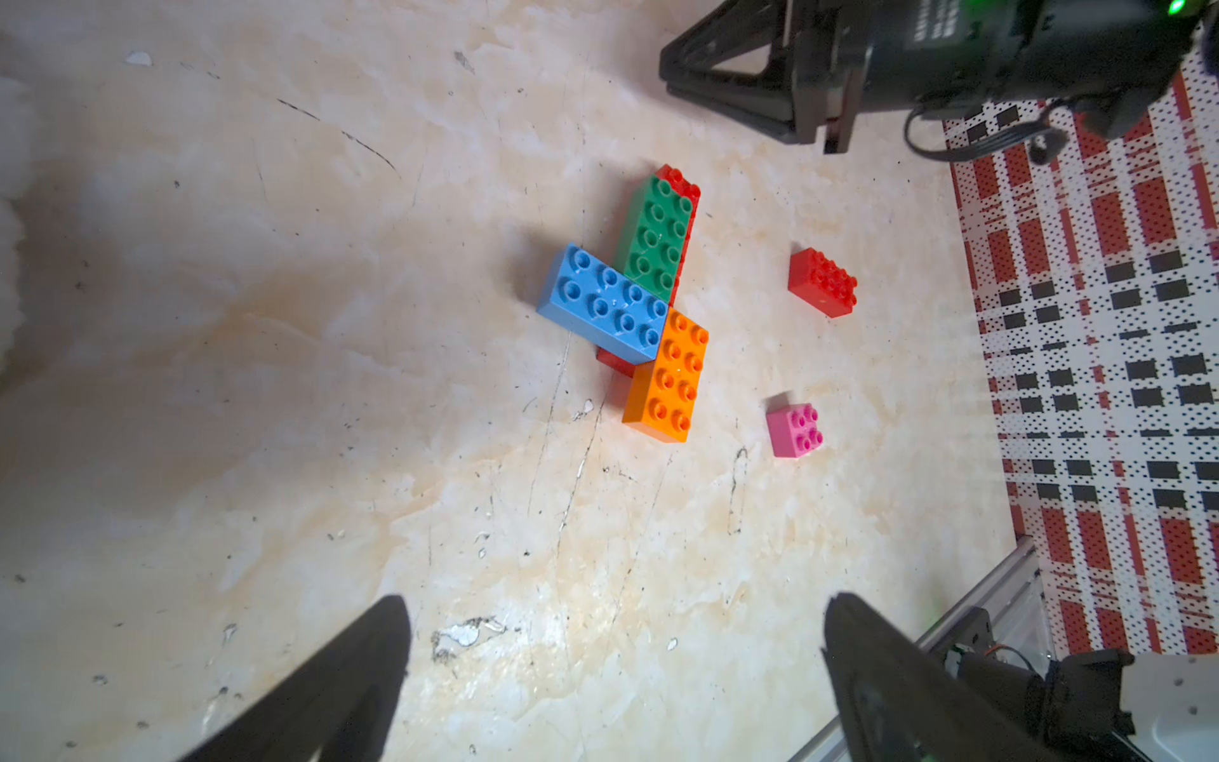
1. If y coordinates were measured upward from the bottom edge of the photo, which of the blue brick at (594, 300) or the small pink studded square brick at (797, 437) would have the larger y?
the blue brick
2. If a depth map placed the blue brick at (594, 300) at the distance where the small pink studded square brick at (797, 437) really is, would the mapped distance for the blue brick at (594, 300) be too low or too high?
too high
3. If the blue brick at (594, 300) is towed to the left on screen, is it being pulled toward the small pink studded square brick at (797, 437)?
no
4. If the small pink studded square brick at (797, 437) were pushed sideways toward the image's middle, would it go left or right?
left
